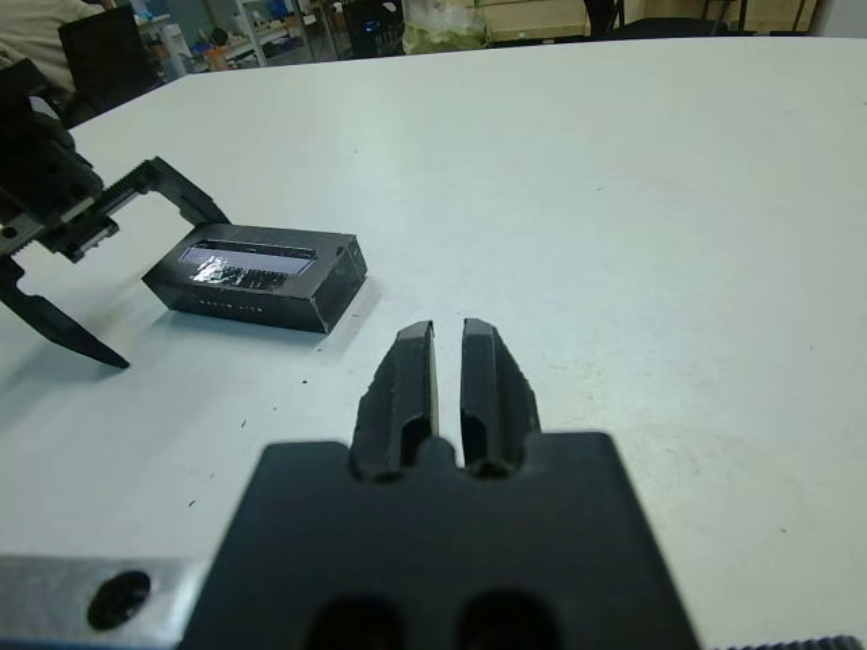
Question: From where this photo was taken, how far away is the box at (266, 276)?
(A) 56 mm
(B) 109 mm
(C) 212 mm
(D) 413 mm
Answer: (C)

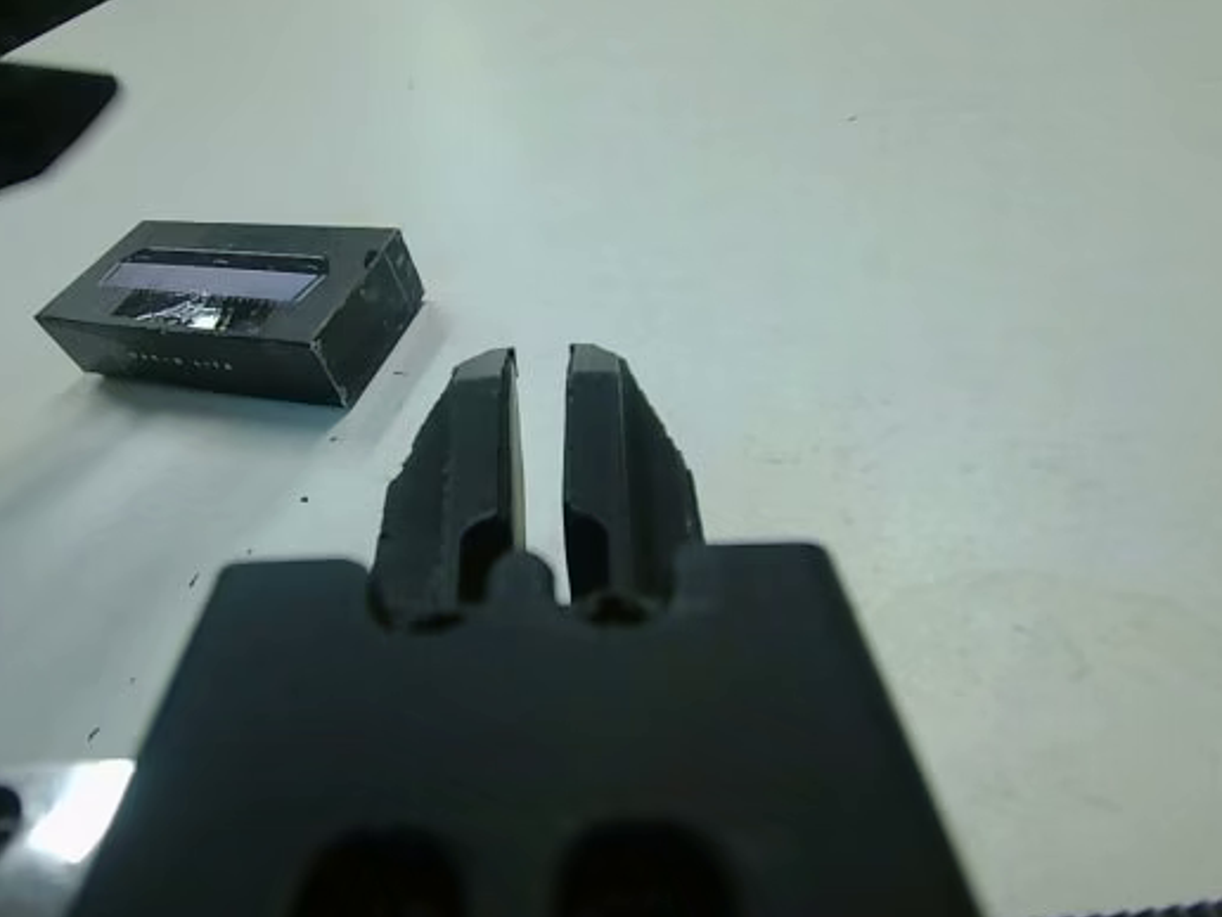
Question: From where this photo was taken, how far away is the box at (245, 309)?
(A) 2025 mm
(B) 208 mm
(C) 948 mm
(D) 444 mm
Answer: (B)

